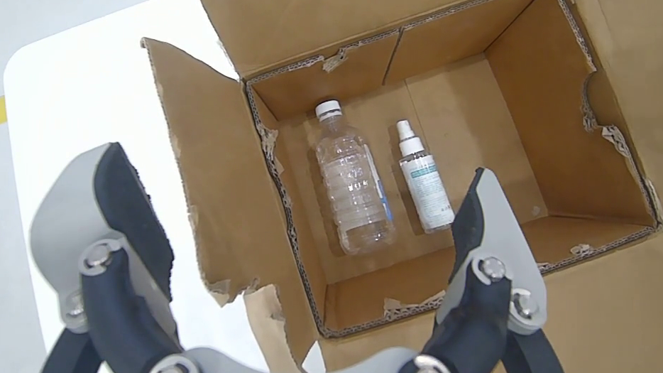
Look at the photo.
Operator: In the real world, how wide is the small white spray bottle? Tell me briefly.
Robot: Best guess: 39 mm.
Operator: What distance is there between the small white spray bottle at (422, 180) and the open cardboard box at (580, 74)? Tell me briefly.
Robot: Looks like 181 mm.
Operator: distance camera the open cardboard box
Answer in a sentence.
Robot: The depth is 295 mm.
Operator: Where along the depth axis is the small white spray bottle, counting from the camera? Tell me briefly.
Robot: Close to 396 mm.
Operator: So how long's the small white spray bottle? Answer in a sentence.
Robot: It's about 138 mm long.
